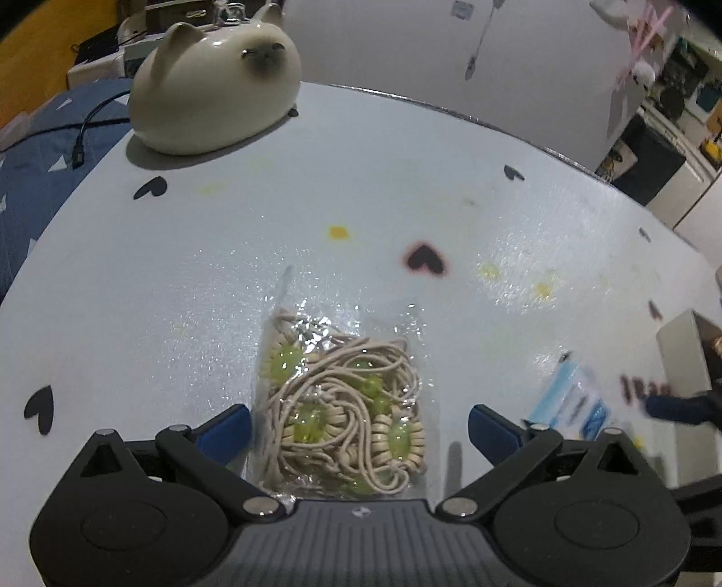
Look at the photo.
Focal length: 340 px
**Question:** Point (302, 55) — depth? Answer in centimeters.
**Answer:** About 73.9 cm

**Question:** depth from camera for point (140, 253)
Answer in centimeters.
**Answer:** About 18.4 cm

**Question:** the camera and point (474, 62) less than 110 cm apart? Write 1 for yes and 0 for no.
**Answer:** 1

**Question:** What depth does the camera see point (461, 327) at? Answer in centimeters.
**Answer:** About 20.3 cm

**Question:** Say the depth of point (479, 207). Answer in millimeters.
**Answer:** About 268 mm

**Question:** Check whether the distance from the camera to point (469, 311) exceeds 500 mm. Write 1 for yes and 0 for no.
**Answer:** 0

